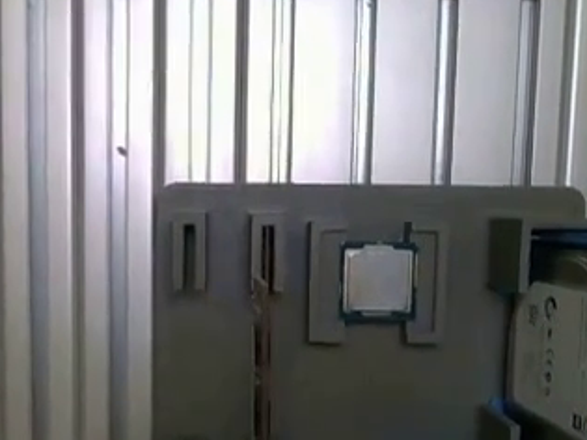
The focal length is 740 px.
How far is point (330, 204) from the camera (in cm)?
35.3
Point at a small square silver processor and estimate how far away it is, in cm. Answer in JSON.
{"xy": [377, 271], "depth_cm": 34.5}
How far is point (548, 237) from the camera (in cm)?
32.0
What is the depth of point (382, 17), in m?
0.351
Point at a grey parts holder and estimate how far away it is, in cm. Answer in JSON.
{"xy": [381, 392], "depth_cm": 36.2}
